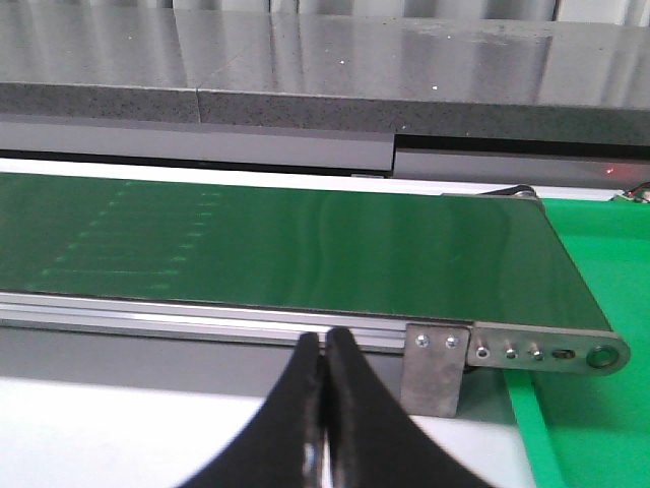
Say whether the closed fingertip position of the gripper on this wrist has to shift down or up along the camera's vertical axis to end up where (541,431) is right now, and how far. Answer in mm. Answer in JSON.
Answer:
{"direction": "down", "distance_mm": 70}

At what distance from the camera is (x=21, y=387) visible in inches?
12.47

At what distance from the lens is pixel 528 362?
10.59 inches

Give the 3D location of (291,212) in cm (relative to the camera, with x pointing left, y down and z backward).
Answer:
(2.2, -1.4, -36.8)

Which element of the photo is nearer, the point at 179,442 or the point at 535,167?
the point at 179,442

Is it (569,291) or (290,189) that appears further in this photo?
(290,189)

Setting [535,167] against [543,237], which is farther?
[535,167]

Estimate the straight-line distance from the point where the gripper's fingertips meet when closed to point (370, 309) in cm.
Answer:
16.2

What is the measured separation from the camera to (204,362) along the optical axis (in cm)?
32.5

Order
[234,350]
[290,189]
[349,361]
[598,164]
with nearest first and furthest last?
[349,361] → [234,350] → [290,189] → [598,164]

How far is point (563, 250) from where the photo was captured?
331 millimetres

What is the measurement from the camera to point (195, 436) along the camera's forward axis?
0.288m

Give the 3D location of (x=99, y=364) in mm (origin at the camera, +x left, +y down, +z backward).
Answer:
(144, 85, -326)

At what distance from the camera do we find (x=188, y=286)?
11.53 inches

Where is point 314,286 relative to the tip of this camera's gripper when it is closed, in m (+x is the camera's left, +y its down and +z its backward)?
(0.007, 0.000, -0.177)

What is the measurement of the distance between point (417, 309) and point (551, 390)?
0.113 m

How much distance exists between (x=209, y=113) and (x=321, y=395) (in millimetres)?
506

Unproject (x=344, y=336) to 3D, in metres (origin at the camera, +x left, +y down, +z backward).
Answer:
(-0.005, 0.023, -0.110)

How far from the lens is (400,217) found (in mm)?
365

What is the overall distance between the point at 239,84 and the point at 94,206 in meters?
0.250

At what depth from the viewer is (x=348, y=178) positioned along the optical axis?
0.583 metres

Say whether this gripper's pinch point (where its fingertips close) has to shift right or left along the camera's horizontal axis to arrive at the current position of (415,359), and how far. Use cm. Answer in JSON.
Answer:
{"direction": "right", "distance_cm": 5.0}

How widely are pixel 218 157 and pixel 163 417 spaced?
1.165 ft

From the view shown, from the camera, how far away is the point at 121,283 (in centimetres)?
29.5

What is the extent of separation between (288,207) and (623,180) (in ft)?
1.347

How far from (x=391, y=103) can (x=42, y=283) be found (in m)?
0.372

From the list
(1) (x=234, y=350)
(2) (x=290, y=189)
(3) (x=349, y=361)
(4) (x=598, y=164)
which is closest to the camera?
(3) (x=349, y=361)
